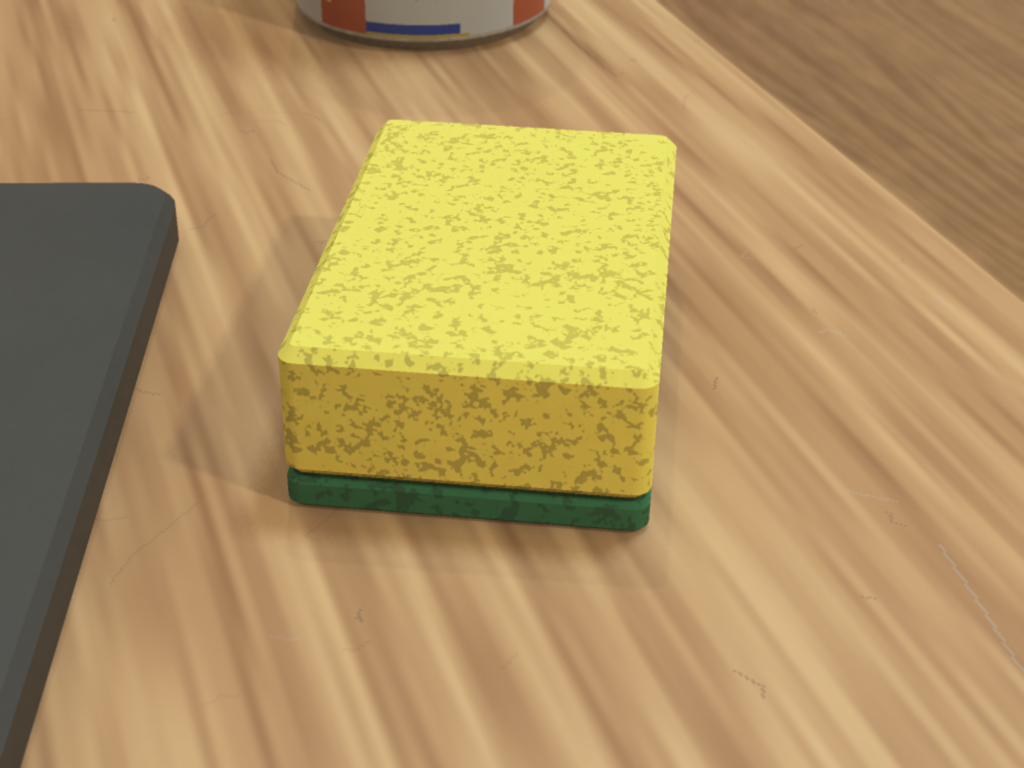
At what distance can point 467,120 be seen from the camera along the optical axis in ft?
1.33

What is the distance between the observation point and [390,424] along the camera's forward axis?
10.24 inches

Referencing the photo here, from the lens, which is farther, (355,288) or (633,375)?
(355,288)

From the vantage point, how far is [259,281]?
1.102 ft

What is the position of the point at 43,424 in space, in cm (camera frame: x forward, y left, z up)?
(27.0, 7.7, -0.7)

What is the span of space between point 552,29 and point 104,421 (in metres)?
0.23

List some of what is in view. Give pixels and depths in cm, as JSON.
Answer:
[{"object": "sponge", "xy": [486, 329], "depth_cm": 26.2}]

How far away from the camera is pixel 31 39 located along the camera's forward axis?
1.470 ft

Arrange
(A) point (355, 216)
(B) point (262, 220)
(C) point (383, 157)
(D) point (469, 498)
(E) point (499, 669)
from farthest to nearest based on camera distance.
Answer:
(B) point (262, 220), (C) point (383, 157), (A) point (355, 216), (D) point (469, 498), (E) point (499, 669)

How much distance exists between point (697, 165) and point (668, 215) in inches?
3.53

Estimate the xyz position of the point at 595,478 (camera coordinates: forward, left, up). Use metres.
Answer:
(0.261, -0.013, -0.015)

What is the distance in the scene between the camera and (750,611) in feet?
0.82

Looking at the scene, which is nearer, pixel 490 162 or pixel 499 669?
pixel 499 669

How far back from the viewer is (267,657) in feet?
0.79

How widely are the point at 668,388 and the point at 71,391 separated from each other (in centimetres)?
10.7

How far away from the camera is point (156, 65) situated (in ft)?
1.42

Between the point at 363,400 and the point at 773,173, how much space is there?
0.521 ft

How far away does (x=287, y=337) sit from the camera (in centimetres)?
26.1
